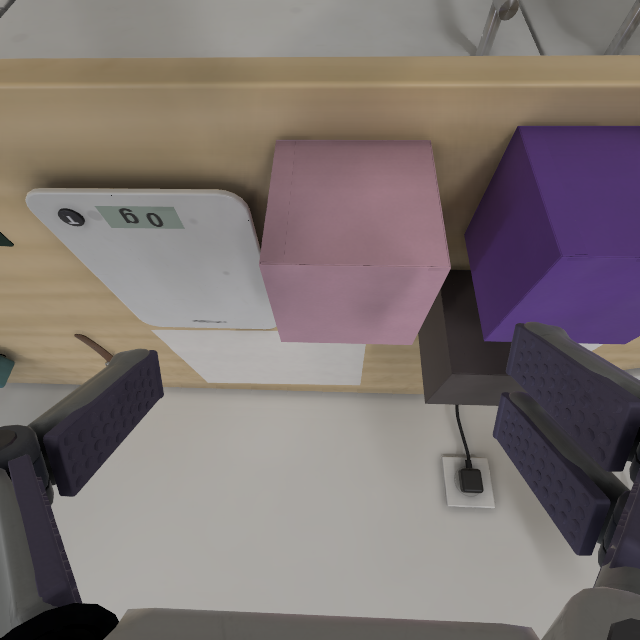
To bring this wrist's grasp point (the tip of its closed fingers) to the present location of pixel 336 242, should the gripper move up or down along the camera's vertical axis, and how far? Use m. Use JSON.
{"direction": "up", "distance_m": 0.062}

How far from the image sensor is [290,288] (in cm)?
21.1

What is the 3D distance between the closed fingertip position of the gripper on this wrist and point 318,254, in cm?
8.5

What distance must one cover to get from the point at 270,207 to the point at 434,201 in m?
0.09

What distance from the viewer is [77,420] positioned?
0.09 metres

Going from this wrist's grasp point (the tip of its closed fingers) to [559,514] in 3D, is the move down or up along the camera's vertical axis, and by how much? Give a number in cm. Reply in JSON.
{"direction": "down", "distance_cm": 3.1}

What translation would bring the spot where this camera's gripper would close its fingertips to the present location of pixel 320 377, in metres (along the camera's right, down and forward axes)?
(-0.003, 0.085, 0.537)

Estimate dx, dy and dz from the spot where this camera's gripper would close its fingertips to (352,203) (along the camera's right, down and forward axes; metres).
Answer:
(0.015, -0.087, 0.081)

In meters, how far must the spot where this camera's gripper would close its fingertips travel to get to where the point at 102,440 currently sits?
0.07

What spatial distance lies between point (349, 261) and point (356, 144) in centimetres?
9.2

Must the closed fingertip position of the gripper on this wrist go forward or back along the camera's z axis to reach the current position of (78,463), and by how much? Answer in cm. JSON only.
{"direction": "back", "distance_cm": 4.0}

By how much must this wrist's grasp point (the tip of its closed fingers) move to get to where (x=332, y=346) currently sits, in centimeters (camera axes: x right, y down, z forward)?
(1.5, 1.9, 40.7)

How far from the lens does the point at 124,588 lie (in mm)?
605

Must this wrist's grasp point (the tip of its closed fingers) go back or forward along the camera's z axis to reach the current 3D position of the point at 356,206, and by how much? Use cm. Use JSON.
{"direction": "forward", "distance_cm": 7.9}

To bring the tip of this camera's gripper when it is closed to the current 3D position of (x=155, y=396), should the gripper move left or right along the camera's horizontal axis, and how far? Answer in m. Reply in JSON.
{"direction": "left", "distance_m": 0.060}

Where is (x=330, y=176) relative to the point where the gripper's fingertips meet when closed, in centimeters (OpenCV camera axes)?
(0.3, -10.7, 9.1)

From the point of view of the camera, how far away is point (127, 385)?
10.9cm

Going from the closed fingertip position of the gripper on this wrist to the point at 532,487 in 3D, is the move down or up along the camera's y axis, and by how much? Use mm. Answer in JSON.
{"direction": "down", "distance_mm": 29}

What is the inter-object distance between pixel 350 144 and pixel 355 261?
0.09 metres

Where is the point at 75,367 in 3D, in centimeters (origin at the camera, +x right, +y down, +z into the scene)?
(-44.8, 8.7, 66.6)
